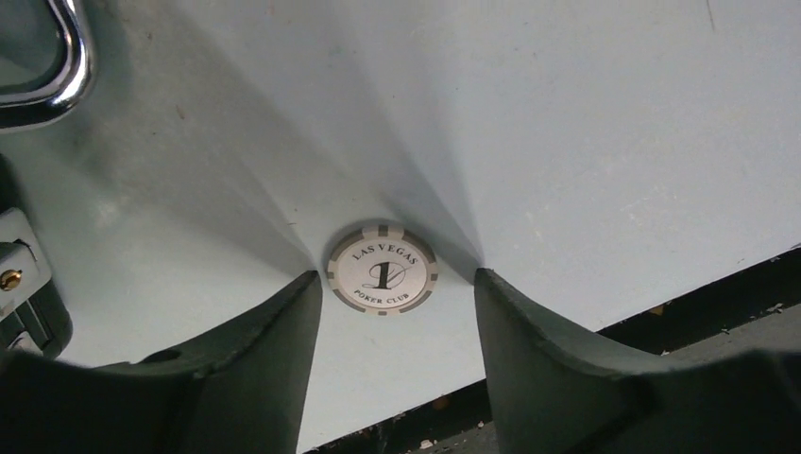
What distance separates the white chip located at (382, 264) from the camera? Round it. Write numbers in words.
fifteen centimetres

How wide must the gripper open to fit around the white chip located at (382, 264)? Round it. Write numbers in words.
four centimetres

